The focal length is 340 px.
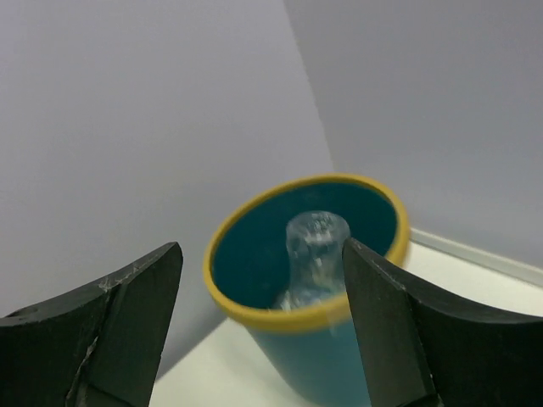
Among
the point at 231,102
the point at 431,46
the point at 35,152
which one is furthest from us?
the point at 231,102

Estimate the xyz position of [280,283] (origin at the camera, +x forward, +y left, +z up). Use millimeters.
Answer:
(533, -12, -123)

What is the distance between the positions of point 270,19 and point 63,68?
367 mm

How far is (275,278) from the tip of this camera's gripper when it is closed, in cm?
38.9

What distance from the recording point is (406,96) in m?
0.561

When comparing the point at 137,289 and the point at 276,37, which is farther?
the point at 276,37

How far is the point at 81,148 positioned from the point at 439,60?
0.538 m

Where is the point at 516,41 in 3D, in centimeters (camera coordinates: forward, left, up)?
(40.8, -29.9, 20.2)

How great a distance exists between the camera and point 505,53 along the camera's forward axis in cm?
42.3

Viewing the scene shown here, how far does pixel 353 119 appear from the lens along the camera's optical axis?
680 mm

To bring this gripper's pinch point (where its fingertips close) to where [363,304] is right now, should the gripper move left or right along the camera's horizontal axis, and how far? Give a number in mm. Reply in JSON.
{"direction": "right", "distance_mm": 37}

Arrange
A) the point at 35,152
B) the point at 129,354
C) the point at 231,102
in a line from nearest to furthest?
the point at 129,354
the point at 35,152
the point at 231,102

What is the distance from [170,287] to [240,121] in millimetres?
536

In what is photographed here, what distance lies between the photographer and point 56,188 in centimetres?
47.5

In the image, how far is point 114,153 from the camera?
1.678 ft

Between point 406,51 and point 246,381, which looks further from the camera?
point 246,381

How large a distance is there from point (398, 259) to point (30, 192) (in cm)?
47.9

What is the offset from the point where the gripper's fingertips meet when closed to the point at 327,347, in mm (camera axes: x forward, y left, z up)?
(176, -59, -118)

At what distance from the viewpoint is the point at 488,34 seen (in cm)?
42.4

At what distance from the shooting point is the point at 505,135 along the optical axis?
1.578 feet

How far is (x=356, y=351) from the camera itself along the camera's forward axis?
0.344 metres

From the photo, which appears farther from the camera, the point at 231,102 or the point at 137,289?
the point at 231,102

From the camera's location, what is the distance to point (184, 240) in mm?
620

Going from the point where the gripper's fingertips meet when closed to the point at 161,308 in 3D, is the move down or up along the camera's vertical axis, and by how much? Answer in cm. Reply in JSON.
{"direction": "down", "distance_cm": 1.8}

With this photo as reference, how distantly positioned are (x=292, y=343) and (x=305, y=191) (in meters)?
0.231

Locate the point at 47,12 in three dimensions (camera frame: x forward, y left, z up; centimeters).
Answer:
(42.0, 28.6, 24.6)

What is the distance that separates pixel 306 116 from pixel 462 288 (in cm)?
45.3
